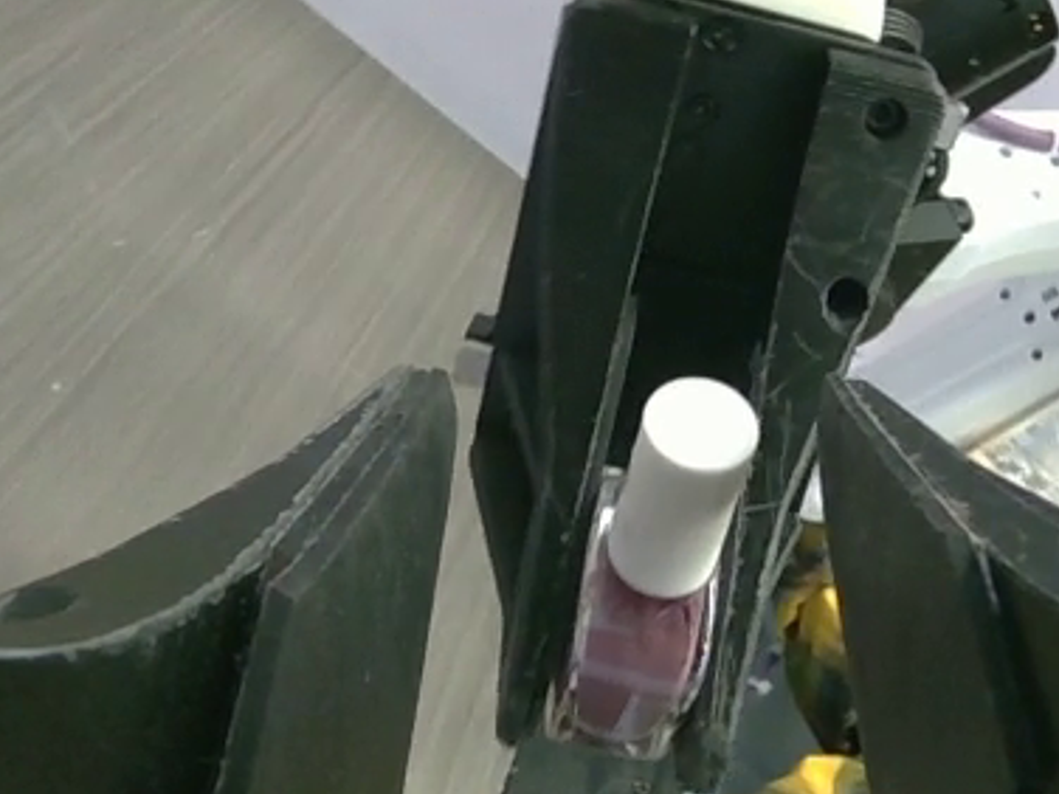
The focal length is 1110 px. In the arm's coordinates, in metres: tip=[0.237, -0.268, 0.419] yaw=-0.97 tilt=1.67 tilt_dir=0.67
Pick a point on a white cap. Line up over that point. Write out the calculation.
White cap: at (699, 426)
Going straight down, the gripper lands at: (631, 383)
Offset right in the image ≈ 0.007 m
Offset up in the image ≈ -0.008 m
Image right, in the arm's axes = (cos(yaw), sin(yaw)) = (cos(-0.97), sin(-0.97)) = (0.565, -0.825)
Image up, in the arm's axes = (-sin(yaw), cos(yaw)) = (0.825, 0.565)
Move = offset right · image right + offset up · image up = 0.007 · (0.565, -0.825) + (-0.008) · (0.825, 0.565) = (-0.003, -0.010) m
Target = tip + move = (0.237, -0.268) + (-0.003, -0.010) = (0.234, -0.278) m
Distance to move = √((-0.003)² + (-0.010)²) = 0.010 m
Lined up before moving (within 0.02 m)? 0.010 < 0.02, so yes
